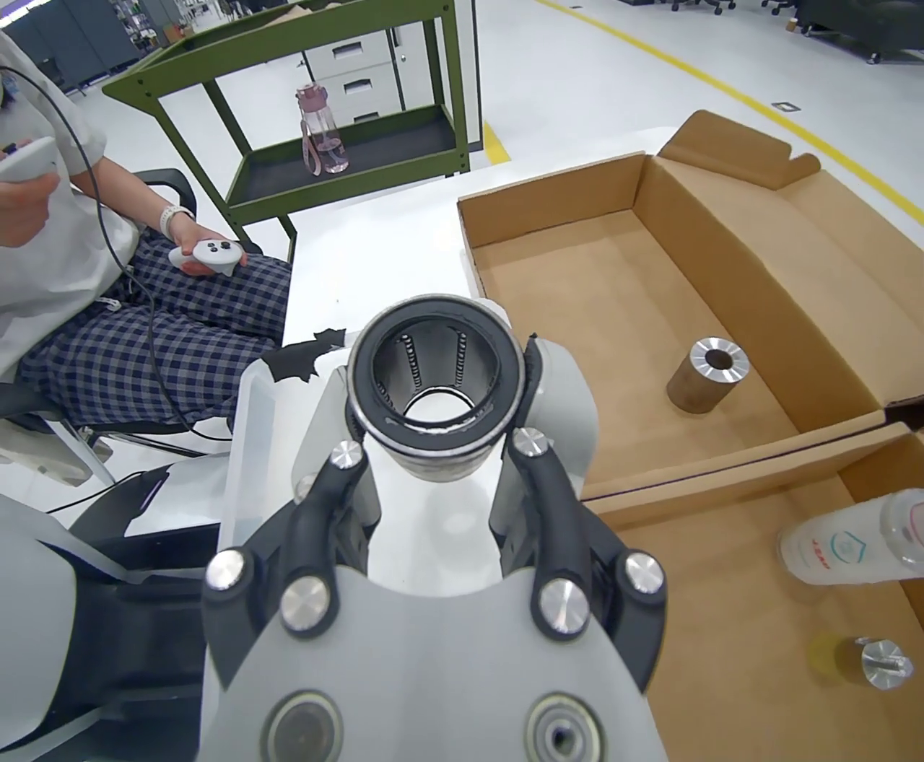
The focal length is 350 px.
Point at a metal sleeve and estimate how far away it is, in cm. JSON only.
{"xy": [432, 455], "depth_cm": 9.8}
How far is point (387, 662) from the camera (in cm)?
5.1
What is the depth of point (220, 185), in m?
2.002
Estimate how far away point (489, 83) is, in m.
2.311
